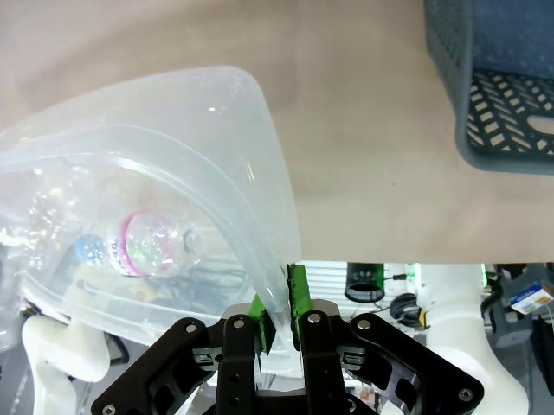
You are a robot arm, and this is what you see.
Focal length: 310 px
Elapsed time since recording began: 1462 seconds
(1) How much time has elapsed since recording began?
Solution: 1462 seconds have elapsed since recording began.
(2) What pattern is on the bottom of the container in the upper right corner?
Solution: It has a lattice-like pattern of cut-out holes.
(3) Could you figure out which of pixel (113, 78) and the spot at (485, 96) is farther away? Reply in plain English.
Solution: Measured from the camera, the farther of pixel (113, 78) and the spot at (485, 96) is pixel (113, 78).
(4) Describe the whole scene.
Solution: A black gripper with green fingertips is at the edge of a clear bin with some see-through items inside. A tan surface fills much of the upper part of the view, with a grey-blue container at the upper right. White robot arm parts and assorted equipment can be seen along the bottom.
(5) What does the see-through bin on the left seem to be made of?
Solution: It seems to be made of translucent plastic.
